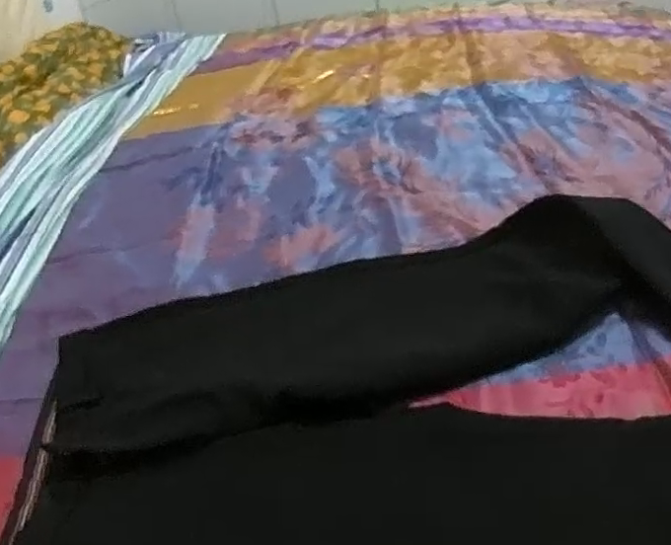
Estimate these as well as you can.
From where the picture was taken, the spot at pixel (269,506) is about 37.8 centimetres away.
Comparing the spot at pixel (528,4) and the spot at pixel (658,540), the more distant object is the spot at pixel (528,4).
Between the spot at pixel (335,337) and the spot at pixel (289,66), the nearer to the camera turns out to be the spot at pixel (335,337).
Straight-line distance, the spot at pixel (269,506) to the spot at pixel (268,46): 129.2 centimetres.
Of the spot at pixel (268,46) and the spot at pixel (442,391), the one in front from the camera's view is the spot at pixel (442,391).
